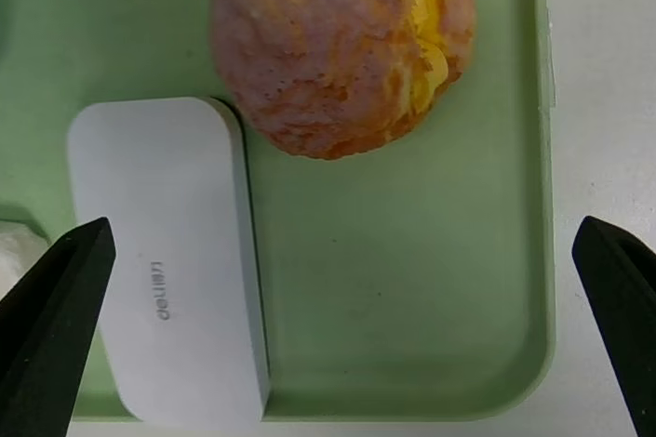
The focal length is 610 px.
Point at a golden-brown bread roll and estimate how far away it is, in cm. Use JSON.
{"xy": [341, 0], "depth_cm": 14.5}
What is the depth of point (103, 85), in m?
0.228
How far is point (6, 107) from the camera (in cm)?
24.1
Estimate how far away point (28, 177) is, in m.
0.248
